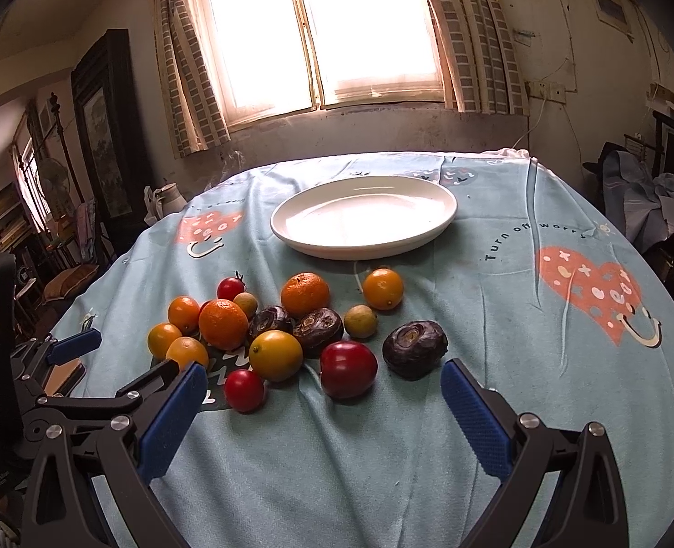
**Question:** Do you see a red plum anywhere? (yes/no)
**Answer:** yes

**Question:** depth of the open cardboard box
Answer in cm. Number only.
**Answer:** not in the image

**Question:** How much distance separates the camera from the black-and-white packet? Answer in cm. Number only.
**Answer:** black-and-white packet not visible

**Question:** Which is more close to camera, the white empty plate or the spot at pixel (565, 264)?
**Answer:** spot at pixel (565, 264)

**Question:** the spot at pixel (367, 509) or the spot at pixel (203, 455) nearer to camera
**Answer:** spot at pixel (367, 509)

